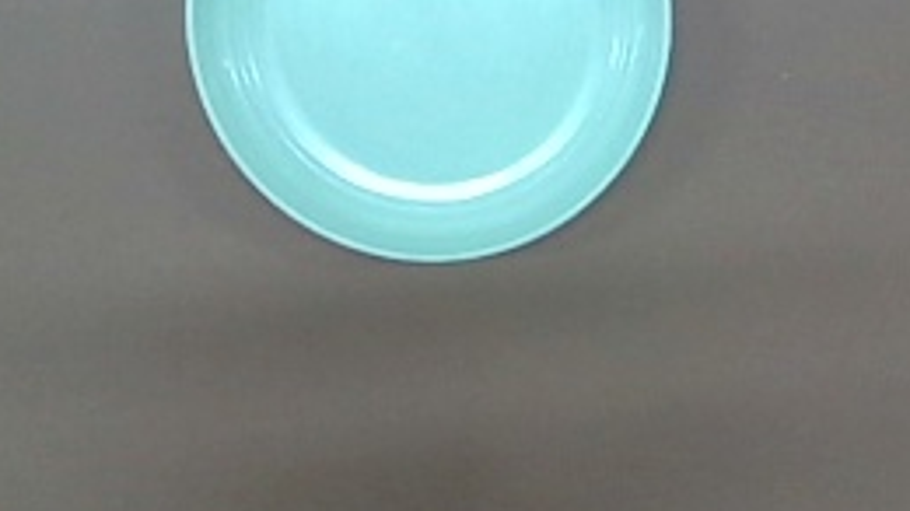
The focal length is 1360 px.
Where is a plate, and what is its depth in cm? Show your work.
Position in the image: (428, 8)
Edge pixels: (187, 17), (670, 17)
Size in pixels = 670 - 187 = 483 px
Actual size ≈ 19.7 cm
Depth = focal length * actual size / size in pixels = 1360 * 19.7 / 483 = 55.5 cm
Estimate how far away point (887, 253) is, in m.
0.614
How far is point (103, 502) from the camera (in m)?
0.609
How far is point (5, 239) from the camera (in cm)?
58.4
